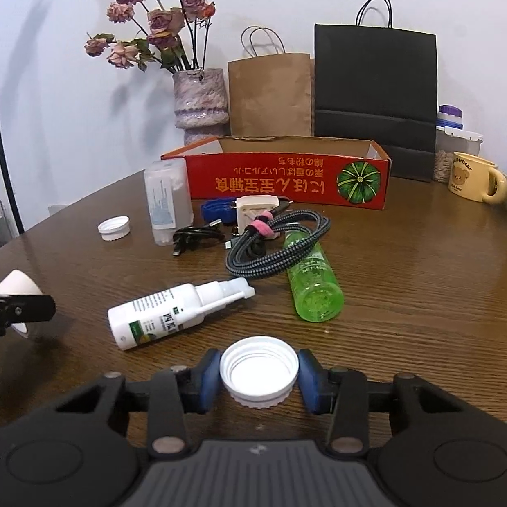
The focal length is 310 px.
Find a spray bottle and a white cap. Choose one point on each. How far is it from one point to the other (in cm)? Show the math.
Spray bottle: at (172, 309), depth ≈ 18.4 cm
White cap: at (257, 372), depth ≈ 13.8 cm
Difference across the image ≈ 5.9 cm
Depth difference = 18.4 - 13.8 = 4.6 cm
Total distance = sqrt(difference across the image^2 + depth difference^2) = sqrt(5.9^2 + 4.6^2) = 7.5 cm
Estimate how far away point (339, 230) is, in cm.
32.8
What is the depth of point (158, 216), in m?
0.295
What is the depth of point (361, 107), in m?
0.509
